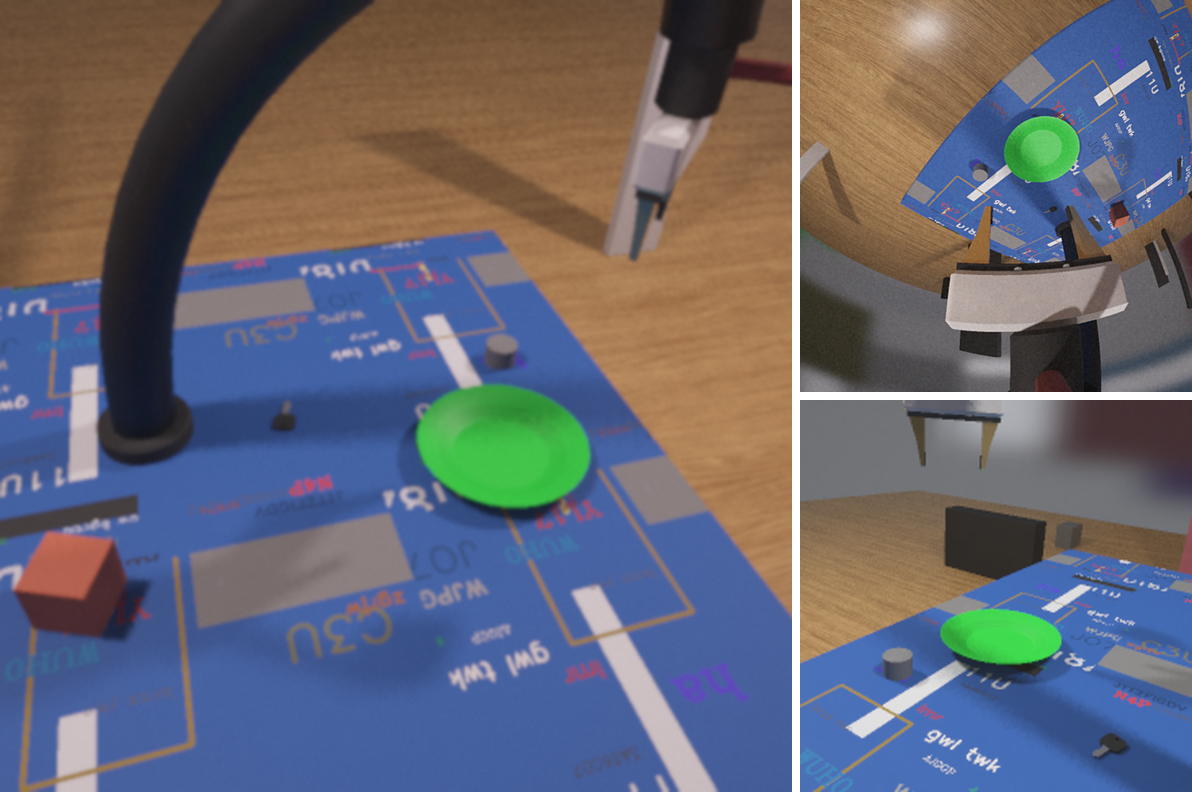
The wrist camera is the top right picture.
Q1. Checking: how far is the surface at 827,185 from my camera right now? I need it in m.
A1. Approximately 1.281 m.

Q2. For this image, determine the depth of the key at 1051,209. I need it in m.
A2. Approximately 0.511 m.

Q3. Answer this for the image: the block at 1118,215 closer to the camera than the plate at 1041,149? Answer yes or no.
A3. No.

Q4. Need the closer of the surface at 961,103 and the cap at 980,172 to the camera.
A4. The cap at 980,172.

